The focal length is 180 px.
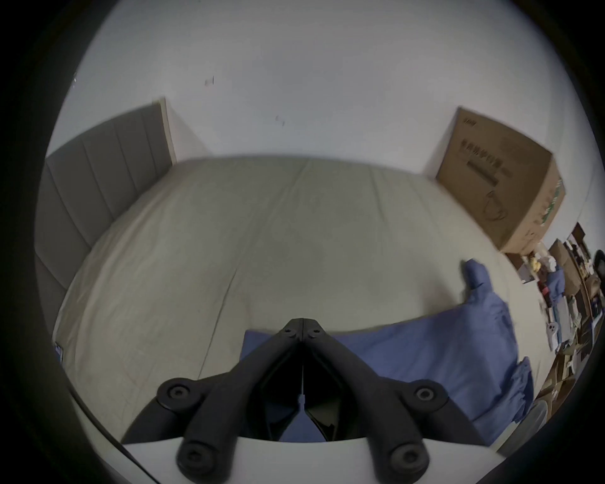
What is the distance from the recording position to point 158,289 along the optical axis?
259 mm

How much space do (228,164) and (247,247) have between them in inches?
19.89

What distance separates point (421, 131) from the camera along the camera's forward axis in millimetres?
666

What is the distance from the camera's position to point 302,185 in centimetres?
55.4

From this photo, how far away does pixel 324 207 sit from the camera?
1.541ft

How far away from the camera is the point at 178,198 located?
0.471 metres

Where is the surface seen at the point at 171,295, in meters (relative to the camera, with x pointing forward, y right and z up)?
(0.257, -0.238, -0.095)

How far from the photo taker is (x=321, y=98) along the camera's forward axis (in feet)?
1.999

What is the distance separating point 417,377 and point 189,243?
19.88 inches

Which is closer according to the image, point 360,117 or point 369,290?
point 369,290

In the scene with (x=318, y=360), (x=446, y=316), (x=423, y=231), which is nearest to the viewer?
(x=318, y=360)

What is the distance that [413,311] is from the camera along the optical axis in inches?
10.74

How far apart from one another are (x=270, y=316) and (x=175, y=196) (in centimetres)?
51.1

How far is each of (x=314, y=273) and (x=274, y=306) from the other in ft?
0.308

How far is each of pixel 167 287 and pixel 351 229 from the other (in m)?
0.417

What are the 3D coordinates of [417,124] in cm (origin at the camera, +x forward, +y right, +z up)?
(64.4, 57.5, 59.0)

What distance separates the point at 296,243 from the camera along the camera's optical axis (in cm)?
37.1

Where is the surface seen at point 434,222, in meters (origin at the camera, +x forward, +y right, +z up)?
(0.483, 0.432, 0.065)

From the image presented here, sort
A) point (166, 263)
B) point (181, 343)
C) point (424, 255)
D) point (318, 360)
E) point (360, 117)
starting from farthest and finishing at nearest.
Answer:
point (360, 117), point (424, 255), point (166, 263), point (181, 343), point (318, 360)

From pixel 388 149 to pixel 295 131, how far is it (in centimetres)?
47.0

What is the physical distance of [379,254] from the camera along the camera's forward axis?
1.201 ft

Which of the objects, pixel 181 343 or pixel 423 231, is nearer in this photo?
pixel 181 343

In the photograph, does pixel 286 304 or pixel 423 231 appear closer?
pixel 286 304
